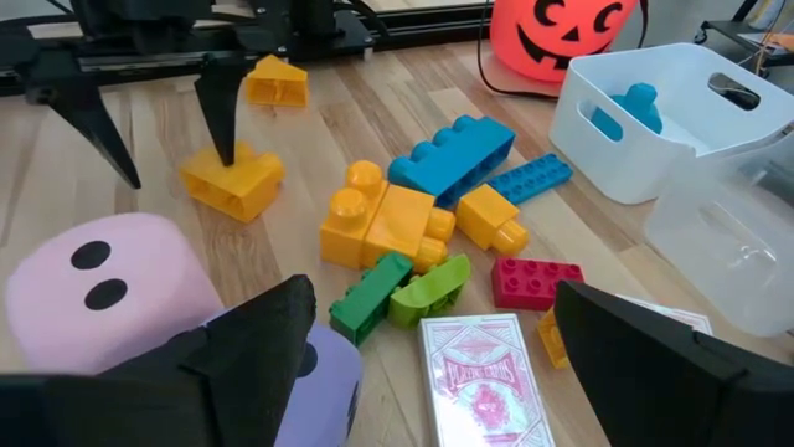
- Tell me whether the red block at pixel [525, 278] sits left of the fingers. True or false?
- false
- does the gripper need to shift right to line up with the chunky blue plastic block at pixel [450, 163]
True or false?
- true
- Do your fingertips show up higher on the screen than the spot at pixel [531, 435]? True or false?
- true
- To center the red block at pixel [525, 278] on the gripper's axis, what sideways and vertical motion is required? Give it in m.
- 0.08m right / 0.08m down
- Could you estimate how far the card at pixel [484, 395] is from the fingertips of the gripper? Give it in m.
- 0.15m
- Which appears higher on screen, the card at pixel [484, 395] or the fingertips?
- the fingertips
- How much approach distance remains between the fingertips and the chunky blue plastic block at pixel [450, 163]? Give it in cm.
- 25cm
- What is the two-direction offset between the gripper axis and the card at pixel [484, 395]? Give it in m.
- 0.04m right / 0.12m down
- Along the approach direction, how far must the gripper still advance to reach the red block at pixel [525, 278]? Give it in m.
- 0.16m
